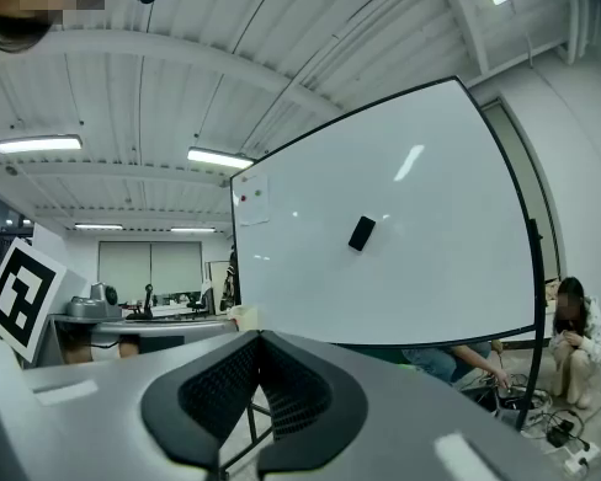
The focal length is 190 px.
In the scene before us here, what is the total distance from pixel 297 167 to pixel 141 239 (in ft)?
14.59

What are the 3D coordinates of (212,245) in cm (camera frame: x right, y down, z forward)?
(-207.3, 10.8, 406.5)

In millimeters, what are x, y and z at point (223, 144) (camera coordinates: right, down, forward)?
(-896, -1187, 1993)

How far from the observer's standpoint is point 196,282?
3999 mm

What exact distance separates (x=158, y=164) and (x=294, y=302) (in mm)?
2628

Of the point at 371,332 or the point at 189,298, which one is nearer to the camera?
the point at 371,332

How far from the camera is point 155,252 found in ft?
11.39

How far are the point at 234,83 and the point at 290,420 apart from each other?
6.384ft

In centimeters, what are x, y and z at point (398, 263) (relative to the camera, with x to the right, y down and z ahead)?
(28.4, 6.5, 52.0)

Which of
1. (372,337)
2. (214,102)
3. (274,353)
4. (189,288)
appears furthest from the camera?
(189,288)

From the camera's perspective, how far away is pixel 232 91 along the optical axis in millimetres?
1336

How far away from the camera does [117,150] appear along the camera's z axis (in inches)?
57.85

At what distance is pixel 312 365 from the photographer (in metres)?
0.07

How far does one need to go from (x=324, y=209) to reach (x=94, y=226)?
4.93 meters

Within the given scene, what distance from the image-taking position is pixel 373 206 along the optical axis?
56.5 centimetres

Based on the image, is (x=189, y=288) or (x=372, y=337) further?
(x=189, y=288)

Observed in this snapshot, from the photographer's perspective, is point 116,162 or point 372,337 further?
point 116,162

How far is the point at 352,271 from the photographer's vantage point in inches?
22.84

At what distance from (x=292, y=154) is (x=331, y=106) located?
1382mm

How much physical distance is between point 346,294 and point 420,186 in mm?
391

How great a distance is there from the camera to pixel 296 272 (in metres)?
0.67

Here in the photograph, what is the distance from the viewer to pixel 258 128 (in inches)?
68.02

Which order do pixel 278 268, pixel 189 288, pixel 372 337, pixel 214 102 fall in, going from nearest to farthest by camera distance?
pixel 372 337 < pixel 278 268 < pixel 214 102 < pixel 189 288
